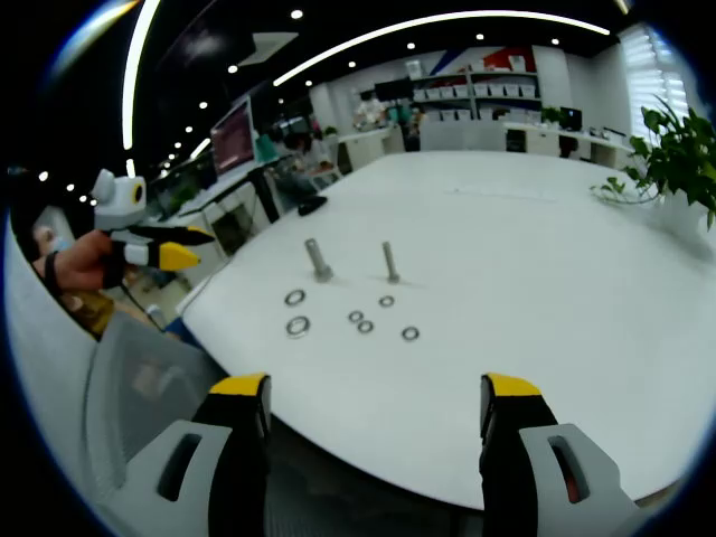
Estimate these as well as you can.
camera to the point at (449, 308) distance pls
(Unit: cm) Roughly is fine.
26

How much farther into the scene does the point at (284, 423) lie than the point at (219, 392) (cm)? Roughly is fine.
12

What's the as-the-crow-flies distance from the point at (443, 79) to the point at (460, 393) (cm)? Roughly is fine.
504

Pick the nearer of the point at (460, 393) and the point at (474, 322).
point at (460, 393)

